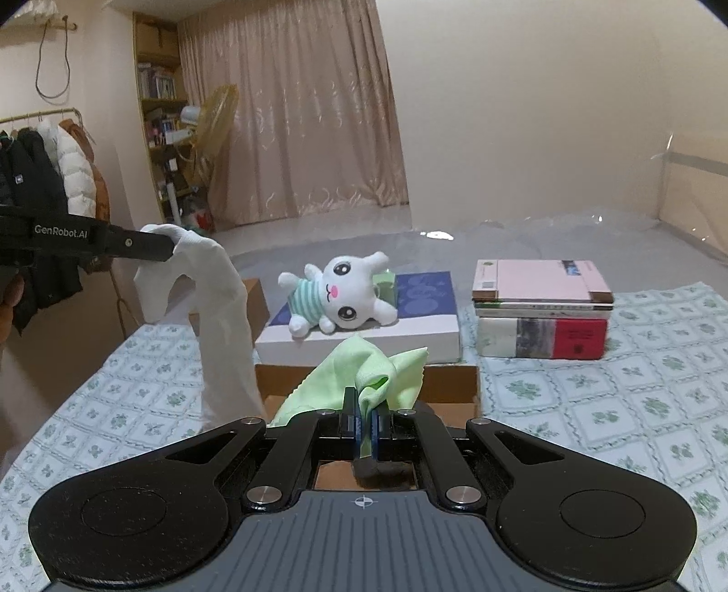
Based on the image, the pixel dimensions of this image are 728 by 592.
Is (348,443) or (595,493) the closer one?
(595,493)

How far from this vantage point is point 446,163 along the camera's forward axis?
1207 mm

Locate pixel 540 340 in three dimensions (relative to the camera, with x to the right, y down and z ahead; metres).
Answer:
(0.284, 0.041, 0.491)

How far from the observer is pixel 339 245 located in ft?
4.179

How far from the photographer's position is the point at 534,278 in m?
0.530

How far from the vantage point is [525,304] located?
48.1 cm

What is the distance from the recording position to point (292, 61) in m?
1.662

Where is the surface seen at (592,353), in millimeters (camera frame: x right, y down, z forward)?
(373, 61, 459)

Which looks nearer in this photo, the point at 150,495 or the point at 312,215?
the point at 150,495

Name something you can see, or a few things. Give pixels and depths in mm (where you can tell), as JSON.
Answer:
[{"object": "open cardboard box", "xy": [451, 383], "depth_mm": 434}, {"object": "pink cover", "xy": [531, 282], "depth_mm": 521}, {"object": "patterned bedspread", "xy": [614, 401], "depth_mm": 368}, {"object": "blue-topped flat box", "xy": [423, 296], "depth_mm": 647}, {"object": "coat rack", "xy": [41, 182]}, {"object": "light green cloth", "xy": [369, 378], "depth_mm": 125}]

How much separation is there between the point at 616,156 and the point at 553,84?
411 mm

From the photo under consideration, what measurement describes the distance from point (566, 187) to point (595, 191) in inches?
5.88

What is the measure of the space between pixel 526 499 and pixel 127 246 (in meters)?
0.201

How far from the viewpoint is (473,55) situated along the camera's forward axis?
976mm

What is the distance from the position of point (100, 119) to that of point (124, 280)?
3.009ft

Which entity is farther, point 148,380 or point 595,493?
point 148,380

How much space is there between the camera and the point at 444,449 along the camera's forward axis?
0.244 feet

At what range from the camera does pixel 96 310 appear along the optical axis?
132.0 centimetres
